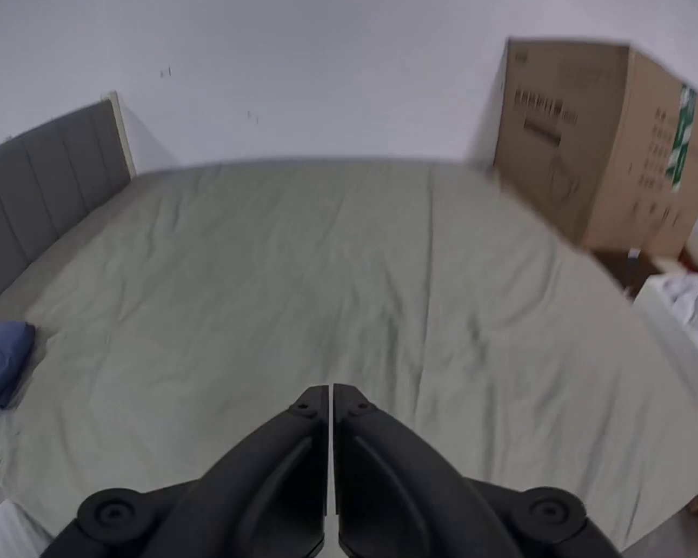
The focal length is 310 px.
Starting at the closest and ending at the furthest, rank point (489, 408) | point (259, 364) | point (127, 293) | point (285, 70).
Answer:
point (489, 408) < point (259, 364) < point (127, 293) < point (285, 70)

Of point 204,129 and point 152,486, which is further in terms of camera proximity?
point 204,129

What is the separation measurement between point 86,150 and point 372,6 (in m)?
1.109

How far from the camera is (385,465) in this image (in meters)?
0.066

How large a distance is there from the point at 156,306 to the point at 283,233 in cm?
30.3

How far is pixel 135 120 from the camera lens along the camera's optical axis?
93.6cm

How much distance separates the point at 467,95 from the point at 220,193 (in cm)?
91.7

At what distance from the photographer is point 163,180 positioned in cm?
95.2

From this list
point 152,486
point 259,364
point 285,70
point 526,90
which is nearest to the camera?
point 152,486

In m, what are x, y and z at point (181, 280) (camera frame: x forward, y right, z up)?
(0.517, -0.312, -0.006)

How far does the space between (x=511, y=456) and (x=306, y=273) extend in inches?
16.76

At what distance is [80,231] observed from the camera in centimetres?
68.1

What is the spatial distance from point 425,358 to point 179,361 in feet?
1.125

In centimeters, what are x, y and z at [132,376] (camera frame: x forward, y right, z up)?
(35.0, -30.4, -14.4)

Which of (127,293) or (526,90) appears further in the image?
(526,90)

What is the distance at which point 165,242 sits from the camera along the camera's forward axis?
0.620 metres

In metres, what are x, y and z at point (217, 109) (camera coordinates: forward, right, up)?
(0.951, -0.480, 0.625)

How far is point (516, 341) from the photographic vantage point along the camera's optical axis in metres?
0.420

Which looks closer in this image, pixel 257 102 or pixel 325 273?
pixel 325 273

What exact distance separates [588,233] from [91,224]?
136.9 cm

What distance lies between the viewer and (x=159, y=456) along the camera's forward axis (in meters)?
0.272

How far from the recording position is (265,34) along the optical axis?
0.791 meters

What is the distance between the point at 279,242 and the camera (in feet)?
2.018
